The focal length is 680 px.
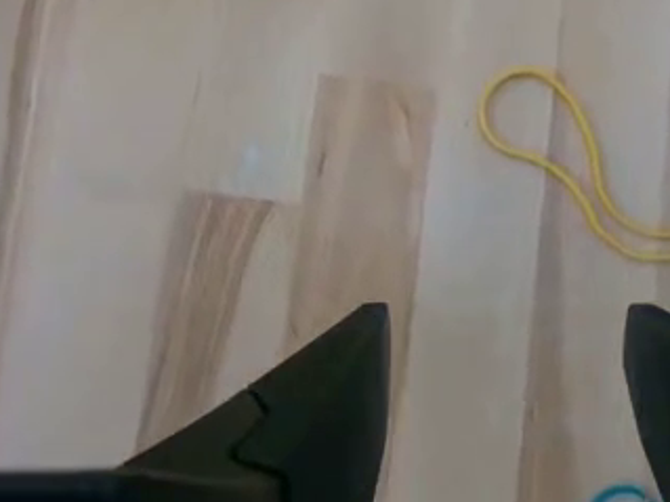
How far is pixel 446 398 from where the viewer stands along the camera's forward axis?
241 millimetres

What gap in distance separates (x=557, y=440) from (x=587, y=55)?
0.14 m

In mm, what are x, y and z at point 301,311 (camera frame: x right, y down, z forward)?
(-11, 21, 244)

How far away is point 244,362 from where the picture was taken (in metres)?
0.24

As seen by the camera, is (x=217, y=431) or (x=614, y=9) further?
(x=614, y=9)

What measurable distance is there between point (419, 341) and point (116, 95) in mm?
136

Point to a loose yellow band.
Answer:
(643, 251)

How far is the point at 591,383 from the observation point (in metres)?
0.24

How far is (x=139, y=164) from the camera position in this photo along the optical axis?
0.25 m

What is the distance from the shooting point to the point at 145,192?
9.75 inches

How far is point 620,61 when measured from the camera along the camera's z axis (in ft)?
0.80

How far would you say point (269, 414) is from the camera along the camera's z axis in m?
0.07

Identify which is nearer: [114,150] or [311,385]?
[311,385]

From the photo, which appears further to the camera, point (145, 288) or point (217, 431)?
point (145, 288)

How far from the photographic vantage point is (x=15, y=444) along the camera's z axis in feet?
0.81

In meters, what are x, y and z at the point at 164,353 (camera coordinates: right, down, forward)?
(-0.056, 0.035, 0.245)
